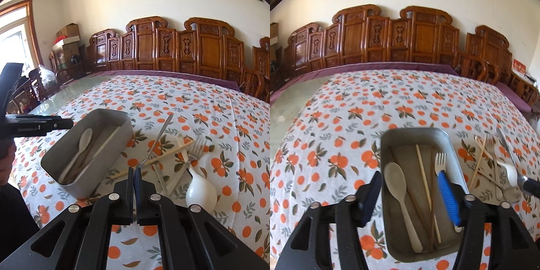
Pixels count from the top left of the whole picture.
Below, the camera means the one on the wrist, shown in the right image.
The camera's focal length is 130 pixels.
Which is closest to the camera between the pale spoon located at (x=399, y=193) and the spot at (x=374, y=76)? Reply in plain English. Comparing how far the pale spoon located at (x=399, y=193) and the spot at (x=374, y=76) are from the camera, the nearer is the pale spoon located at (x=399, y=193).
Please compute the straight-line distance between the spot at (x=441, y=108) and the pale spoon located at (x=399, y=193). (in centimetres) Reply in plain English. The direct distance between the spot at (x=441, y=108) and the pale spoon located at (x=399, y=193) works out to 28 cm.
Distance between the spot at (x=364, y=78) and the spot at (x=498, y=169) please
(in centimetres) Reply in plain English. Measured point to point, the spot at (x=364, y=78) and the spot at (x=498, y=169) are 58 cm apart.
